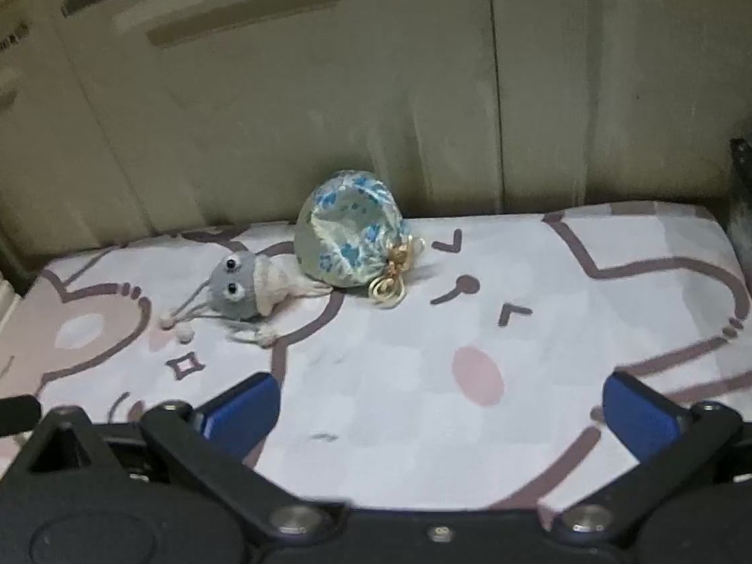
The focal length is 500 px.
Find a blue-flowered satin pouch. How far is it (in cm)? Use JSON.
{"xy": [354, 237], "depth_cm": 37.2}
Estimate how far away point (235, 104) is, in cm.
34.8
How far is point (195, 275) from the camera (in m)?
0.40
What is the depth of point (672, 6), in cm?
28.5
